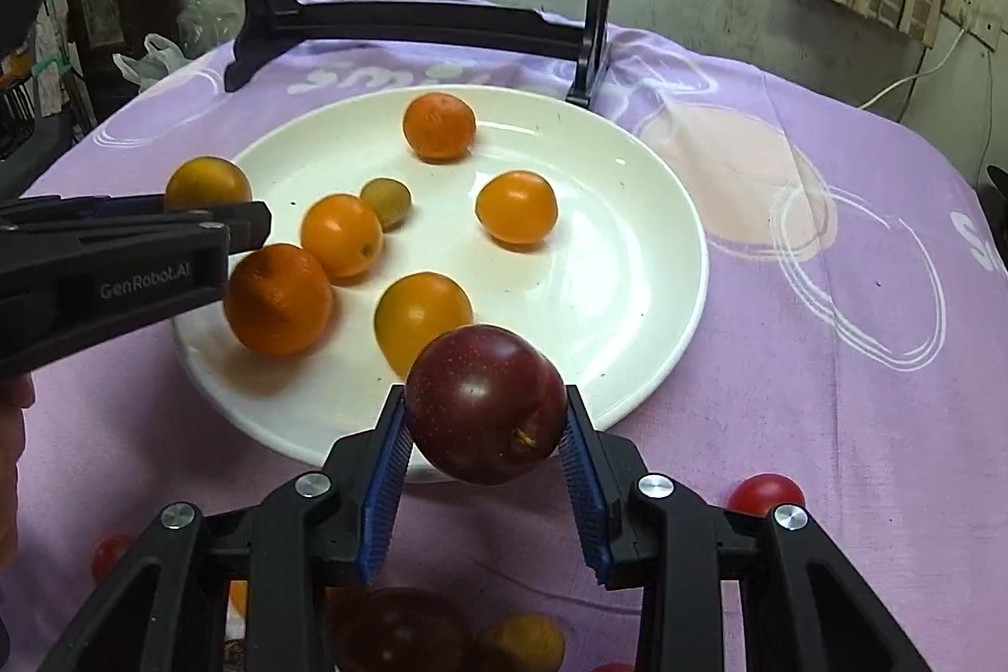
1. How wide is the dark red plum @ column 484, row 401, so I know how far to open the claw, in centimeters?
roughly 3.8 cm
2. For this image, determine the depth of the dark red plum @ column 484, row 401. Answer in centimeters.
roughly 9.6 cm
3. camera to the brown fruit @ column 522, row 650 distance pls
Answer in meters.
roughly 0.102 m
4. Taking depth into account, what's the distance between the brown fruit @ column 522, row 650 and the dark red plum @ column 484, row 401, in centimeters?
roughly 8.1 cm
